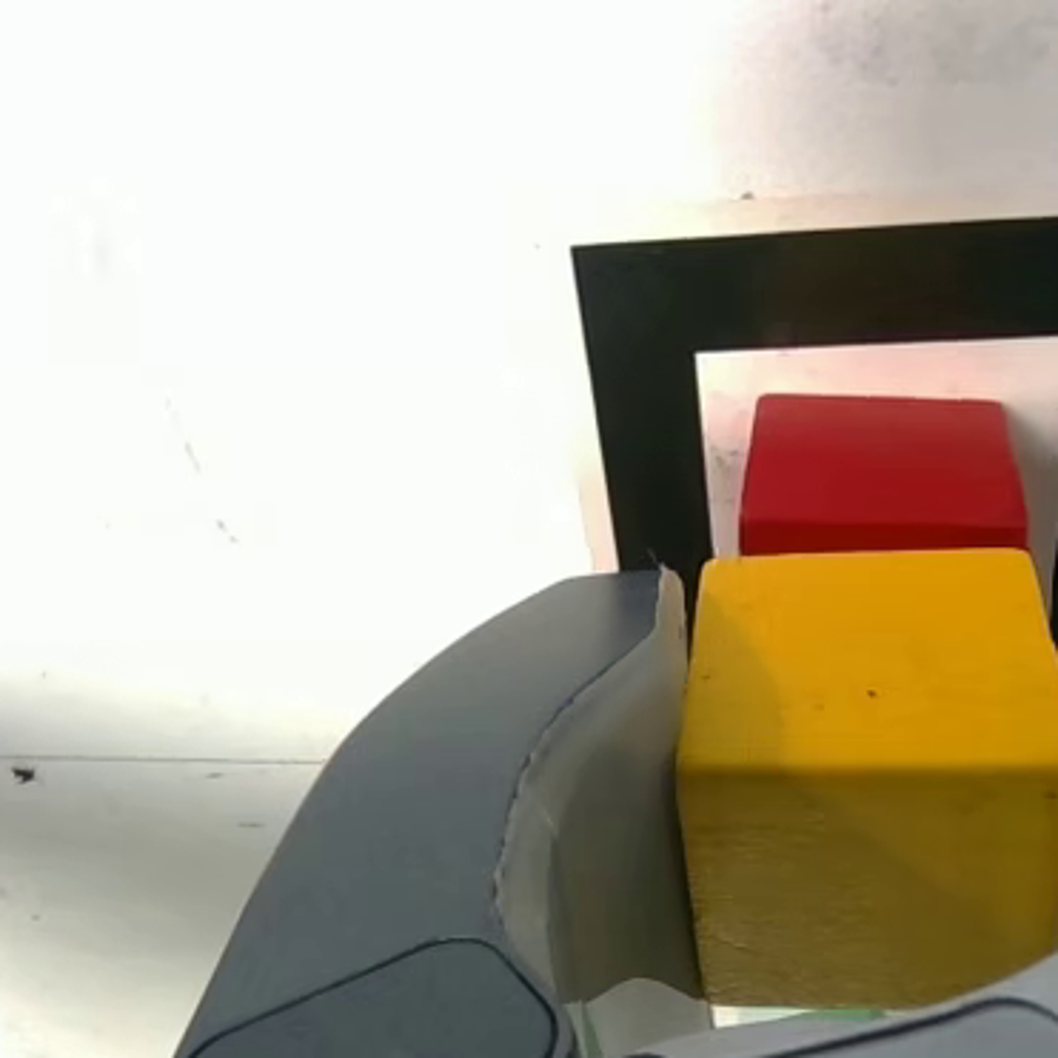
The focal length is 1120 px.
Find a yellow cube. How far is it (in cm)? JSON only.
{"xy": [876, 771], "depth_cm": 10.8}
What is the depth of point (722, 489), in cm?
19.8
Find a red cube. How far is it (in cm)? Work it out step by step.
Position in the image: (882, 474)
Edge pixels: (745, 474), (1019, 474)
Size in the image = 1019 − 745 = 274 px
Real size ≈ 4.0 cm
Depth = focal length × real size / size in the image = 1120 × 4.0 / 274 = 16.4 cm
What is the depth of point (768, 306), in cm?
17.7
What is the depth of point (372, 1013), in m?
0.072
